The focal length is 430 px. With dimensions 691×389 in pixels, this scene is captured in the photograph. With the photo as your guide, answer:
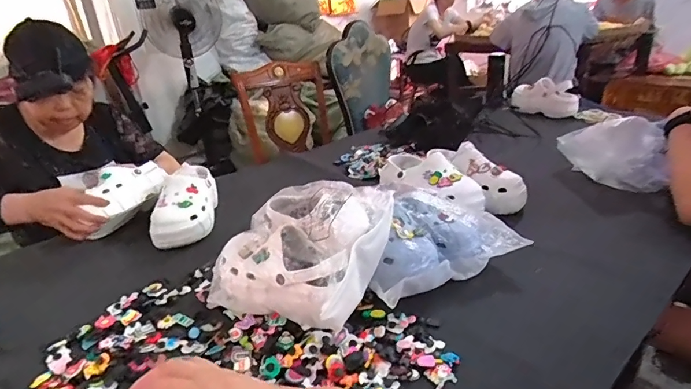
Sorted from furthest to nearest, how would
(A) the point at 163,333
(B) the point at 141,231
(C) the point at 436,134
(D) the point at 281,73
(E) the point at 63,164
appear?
(D) the point at 281,73, (C) the point at 436,134, (E) the point at 63,164, (B) the point at 141,231, (A) the point at 163,333

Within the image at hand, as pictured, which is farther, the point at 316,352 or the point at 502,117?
the point at 502,117

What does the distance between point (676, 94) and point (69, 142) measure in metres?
2.781

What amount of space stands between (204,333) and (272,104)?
1499mm

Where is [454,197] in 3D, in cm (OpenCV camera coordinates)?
(20.7, 0.5, 81.9)

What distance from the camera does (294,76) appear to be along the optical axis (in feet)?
6.418

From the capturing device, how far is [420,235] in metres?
0.671

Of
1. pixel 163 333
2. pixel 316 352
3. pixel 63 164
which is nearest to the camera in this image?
pixel 316 352

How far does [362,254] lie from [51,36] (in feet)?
2.933

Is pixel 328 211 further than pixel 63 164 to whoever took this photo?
No

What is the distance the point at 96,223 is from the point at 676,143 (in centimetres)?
117.2

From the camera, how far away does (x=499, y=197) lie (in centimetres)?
87.0

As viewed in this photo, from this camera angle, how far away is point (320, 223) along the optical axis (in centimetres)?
60.4

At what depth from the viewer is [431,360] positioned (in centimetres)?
54.5

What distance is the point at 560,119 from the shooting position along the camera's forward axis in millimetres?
1458

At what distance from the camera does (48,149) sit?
1.065 m

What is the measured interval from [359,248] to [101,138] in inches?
34.96

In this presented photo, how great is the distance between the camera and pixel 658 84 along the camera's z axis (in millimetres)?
2285

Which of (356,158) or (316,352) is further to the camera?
(356,158)

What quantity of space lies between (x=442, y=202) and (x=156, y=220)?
54.3cm

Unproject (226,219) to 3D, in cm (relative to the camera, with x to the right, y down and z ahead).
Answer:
(-26.2, 5.4, 94.5)

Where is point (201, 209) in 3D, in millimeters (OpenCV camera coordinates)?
(-297, 30, 888)

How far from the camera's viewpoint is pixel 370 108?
78.83 inches
